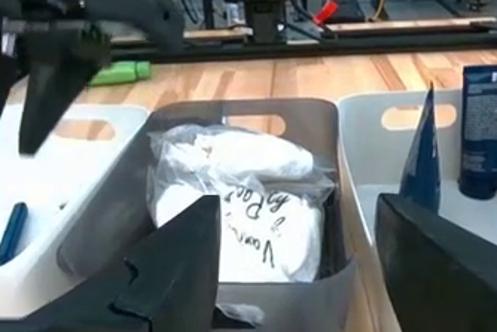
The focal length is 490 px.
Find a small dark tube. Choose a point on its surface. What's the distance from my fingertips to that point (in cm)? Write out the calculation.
Where the fingertips would meet: at (309, 222), depth ≈ 10.9 cm
Small dark tube: at (484, 127), depth ≈ 34.8 cm
Ahead = object depth − fingertip depth = 34.8 − 10.9 = 23.9 cm
Right of the fingertips ≈ 15.0 cm
Down from the fingertips ≈ -2.7 cm
Distance = √(ahead² + right² + down²) = √(23.9² + 15.0² + (-2.7)²) = 28.3 cm
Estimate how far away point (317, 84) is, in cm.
62.2
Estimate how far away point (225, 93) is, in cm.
61.4
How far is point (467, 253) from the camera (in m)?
0.07
